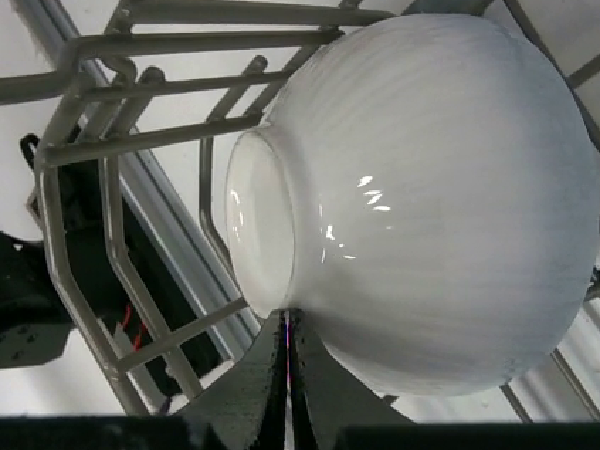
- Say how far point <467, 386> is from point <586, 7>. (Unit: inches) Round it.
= 6
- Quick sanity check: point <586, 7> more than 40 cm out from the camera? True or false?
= false
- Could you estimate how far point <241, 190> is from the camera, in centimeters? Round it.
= 16
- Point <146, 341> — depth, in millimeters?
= 388
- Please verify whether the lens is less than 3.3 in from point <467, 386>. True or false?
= false
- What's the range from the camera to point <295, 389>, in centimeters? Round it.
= 9
